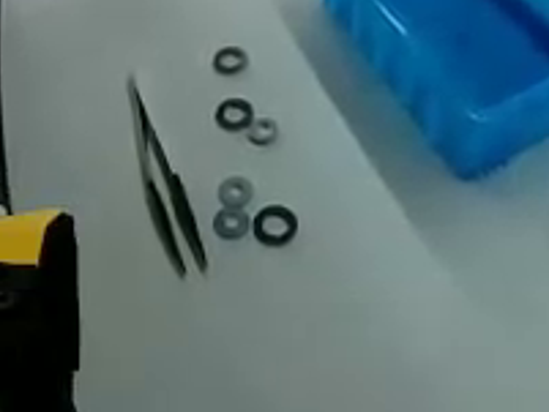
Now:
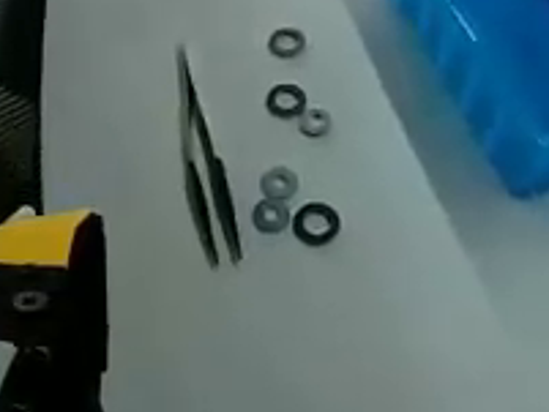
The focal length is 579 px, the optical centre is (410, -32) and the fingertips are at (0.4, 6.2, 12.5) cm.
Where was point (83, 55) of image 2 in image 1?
[39, 94]
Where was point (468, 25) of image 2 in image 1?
[397, 21]
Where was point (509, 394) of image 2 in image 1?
[479, 368]
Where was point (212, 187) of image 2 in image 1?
[172, 202]
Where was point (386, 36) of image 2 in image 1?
[324, 44]
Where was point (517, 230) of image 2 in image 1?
[467, 210]
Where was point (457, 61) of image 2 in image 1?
[392, 57]
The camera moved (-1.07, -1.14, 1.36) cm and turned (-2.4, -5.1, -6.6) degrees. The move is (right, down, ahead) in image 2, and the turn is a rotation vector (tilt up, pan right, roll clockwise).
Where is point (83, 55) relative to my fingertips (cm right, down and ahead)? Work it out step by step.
In image 1: (39, 94)
Lens distortion: too large to triangulate
Estimated depth ≈ 27.1 cm
Right of the camera ≈ -17.4 cm
Down from the camera ≈ 4.7 cm
From the fingertips = (right, down, depth) - fingertips = (-17.4, 4.7, 27.1) - (0.4, 6.2, 12.5) = (-17.8, -1.5, 14.6) cm
Between the fingers? no
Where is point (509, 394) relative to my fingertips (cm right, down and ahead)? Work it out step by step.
In image 1: (479, 368)
Lens distortion: too large to triangulate
Estimated depth ≈ 16.9 cm
Right of the camera ≈ 3.7 cm
Down from the camera ≈ 15.8 cm
From the fingertips = (right, down, depth) - fingertips = (3.7, 15.8, 16.9) - (0.4, 6.2, 12.5) = (3.3, 9.6, 4.4) cm
Between the fingers? no
